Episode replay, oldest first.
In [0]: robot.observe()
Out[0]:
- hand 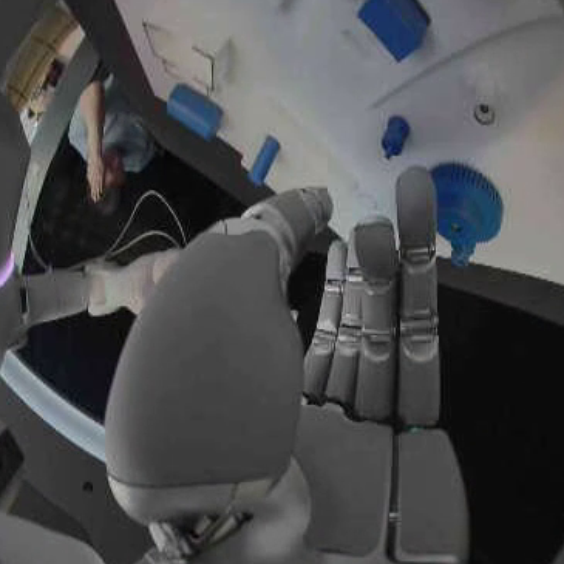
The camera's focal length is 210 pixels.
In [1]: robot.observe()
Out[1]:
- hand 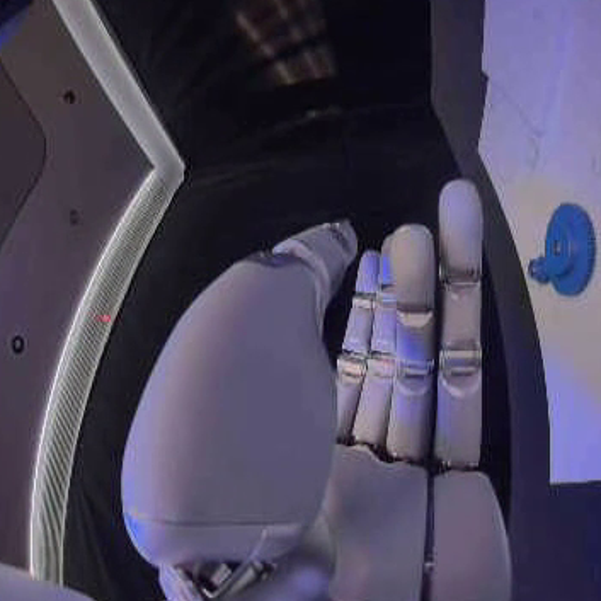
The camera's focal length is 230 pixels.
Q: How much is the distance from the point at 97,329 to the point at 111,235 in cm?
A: roughly 56.0 centimetres
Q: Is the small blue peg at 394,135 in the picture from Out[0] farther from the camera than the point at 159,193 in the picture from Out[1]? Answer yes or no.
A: no
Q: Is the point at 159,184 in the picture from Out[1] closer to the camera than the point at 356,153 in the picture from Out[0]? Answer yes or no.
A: no
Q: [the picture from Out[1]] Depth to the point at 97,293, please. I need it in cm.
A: roughly 126.1 centimetres
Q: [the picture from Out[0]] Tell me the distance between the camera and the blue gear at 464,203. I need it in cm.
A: roughly 9.2 centimetres
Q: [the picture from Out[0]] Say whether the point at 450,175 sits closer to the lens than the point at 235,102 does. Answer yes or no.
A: yes
